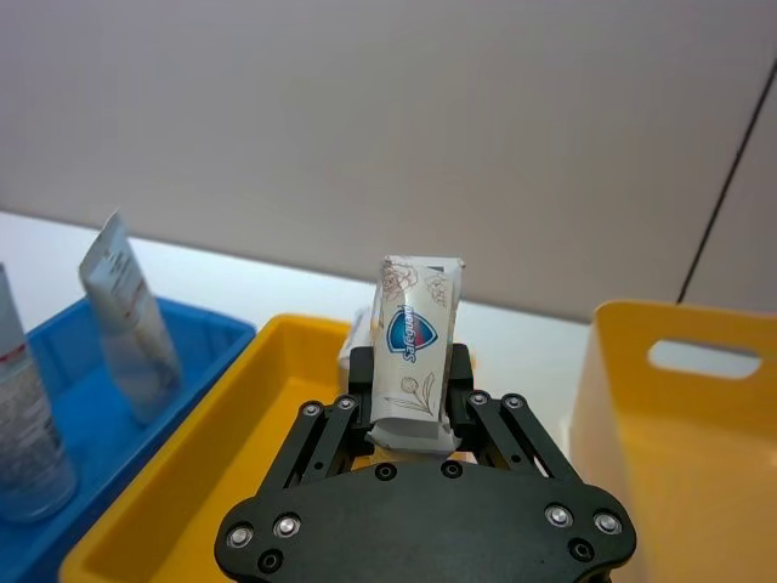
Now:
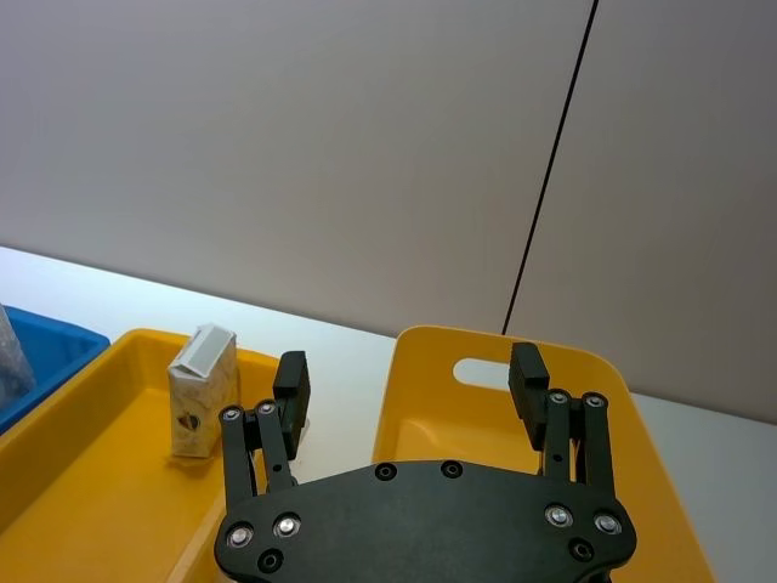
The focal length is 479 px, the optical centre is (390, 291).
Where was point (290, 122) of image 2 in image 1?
[430, 72]
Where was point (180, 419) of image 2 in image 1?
hidden
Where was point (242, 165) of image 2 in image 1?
[371, 129]
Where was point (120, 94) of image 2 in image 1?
[239, 60]
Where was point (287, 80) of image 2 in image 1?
[428, 23]
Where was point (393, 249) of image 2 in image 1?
[545, 214]
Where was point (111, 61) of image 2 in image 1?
[230, 24]
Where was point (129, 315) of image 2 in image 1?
[256, 299]
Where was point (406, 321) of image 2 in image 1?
[553, 296]
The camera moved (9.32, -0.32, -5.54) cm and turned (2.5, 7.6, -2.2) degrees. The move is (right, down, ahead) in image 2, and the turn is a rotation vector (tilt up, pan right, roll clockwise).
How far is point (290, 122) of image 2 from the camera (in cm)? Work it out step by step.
Match in image 1: (430, 72)
Lens distortion: small
Corrected for the turn = (430, 72) rotated by (-2.5, -7.6, 2.2) degrees = (374, 98)
Parallax in x = 374 - 290 = 84 px
Pixels from centre = 374 - 390 = -16 px
Depth = (focal length * move right - pixels from centre * move ahead) / parallax = (479 * 9.32 - (-16) * (-5.54)) / 84 = (4464.28 - 88.64) / 84 = 4375.64 / 84 = 52.1 cm
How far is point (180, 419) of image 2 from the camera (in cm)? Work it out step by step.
Match in image 1: hidden, so can't triangulate
Depth ~ 39.4 cm
